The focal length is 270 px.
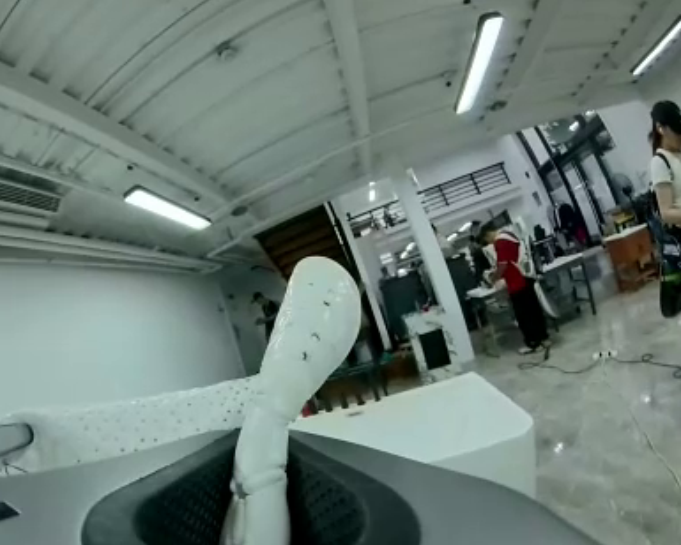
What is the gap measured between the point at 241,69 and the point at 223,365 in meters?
4.142

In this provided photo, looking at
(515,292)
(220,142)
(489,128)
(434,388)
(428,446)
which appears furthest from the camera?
(489,128)

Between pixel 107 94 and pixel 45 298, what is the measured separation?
1989mm

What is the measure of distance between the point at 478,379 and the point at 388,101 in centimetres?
254.8

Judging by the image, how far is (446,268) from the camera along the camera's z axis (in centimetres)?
339.1

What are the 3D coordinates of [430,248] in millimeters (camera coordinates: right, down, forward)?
(1132, -301, 3440)

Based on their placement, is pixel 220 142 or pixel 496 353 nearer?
pixel 220 142

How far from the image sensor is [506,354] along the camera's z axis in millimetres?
2949

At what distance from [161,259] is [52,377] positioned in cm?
193.0

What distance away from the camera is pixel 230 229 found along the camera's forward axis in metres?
3.846

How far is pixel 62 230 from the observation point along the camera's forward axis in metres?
1.885

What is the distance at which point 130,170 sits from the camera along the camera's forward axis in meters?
1.801

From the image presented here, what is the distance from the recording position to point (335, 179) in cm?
368.7

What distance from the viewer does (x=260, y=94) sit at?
183.6 cm

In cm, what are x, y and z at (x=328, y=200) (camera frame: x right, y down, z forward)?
(-15.4, -101.2, 379.6)

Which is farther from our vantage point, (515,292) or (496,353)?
(496,353)

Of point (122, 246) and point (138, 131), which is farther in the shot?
point (122, 246)

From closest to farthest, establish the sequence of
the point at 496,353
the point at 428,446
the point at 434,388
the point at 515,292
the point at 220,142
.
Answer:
the point at 428,446
the point at 434,388
the point at 220,142
the point at 515,292
the point at 496,353

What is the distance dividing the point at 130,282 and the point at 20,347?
1628 mm

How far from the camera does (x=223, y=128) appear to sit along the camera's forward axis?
1.986 metres

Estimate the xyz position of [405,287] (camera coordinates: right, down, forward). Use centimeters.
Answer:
(86.2, 19.1, 361.0)

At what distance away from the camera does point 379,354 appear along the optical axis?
3540 millimetres

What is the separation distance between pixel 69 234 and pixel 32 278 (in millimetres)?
719
